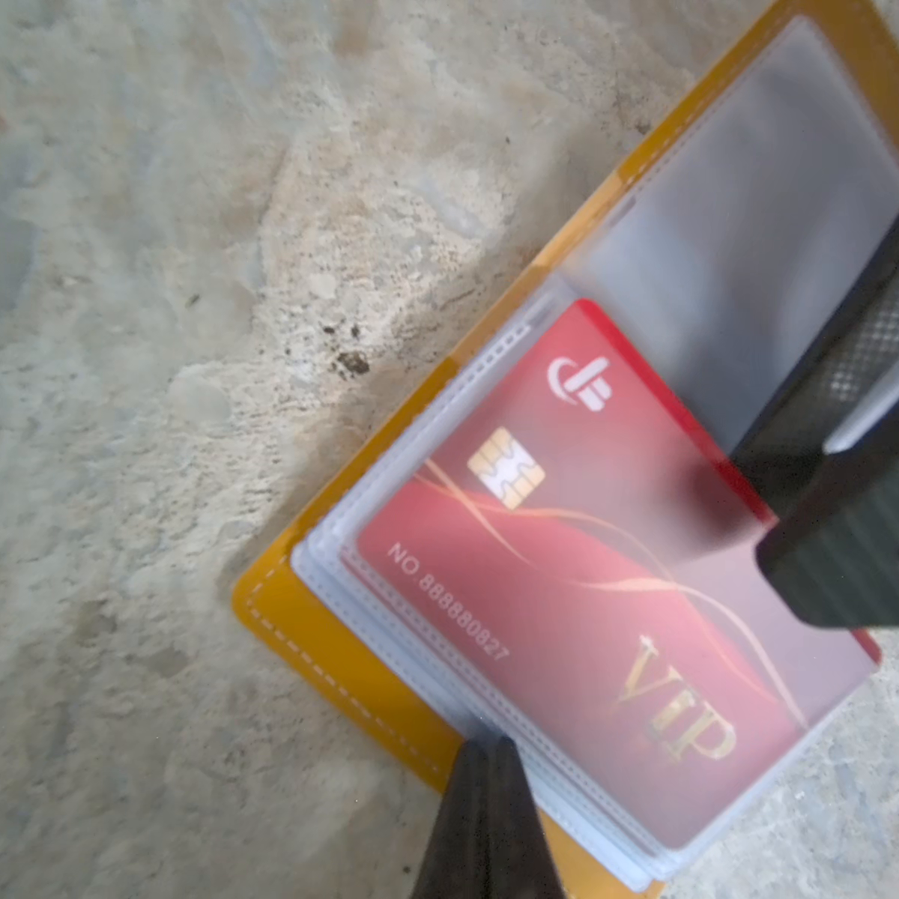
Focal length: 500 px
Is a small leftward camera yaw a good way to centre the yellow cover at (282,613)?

Yes

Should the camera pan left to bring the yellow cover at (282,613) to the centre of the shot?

Yes

